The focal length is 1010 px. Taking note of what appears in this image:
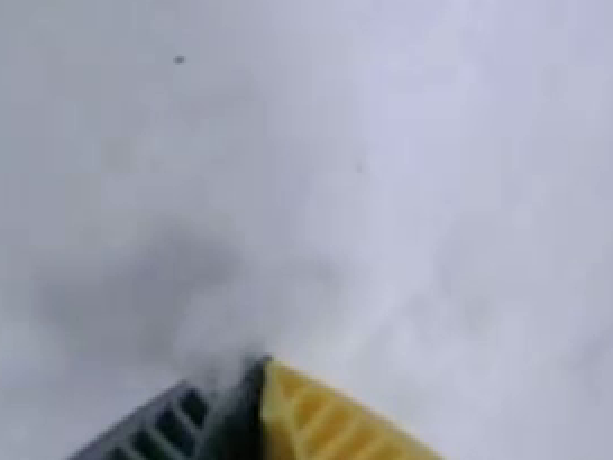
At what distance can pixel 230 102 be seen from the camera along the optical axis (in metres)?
0.12

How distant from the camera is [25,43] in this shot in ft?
0.40

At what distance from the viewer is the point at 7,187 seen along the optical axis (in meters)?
0.12

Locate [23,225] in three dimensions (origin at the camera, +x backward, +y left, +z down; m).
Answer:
(-0.124, 0.035, -0.001)

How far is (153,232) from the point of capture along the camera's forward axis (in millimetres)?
125

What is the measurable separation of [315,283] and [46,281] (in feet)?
0.11

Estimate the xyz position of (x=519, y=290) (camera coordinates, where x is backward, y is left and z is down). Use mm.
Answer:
(-126, -27, 8)

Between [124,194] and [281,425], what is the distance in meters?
0.03

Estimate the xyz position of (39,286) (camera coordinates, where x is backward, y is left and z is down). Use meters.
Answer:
(-0.125, 0.033, 0.007)

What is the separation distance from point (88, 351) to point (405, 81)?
0.169 ft

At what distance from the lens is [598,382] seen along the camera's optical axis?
0.13 m

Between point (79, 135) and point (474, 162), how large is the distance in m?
0.05

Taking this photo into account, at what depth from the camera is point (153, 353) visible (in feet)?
0.42

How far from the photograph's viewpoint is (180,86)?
122mm

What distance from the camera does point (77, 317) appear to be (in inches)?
4.97

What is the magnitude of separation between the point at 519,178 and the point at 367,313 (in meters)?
0.03

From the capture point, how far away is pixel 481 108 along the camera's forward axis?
123 mm

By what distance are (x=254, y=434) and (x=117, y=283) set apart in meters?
0.03
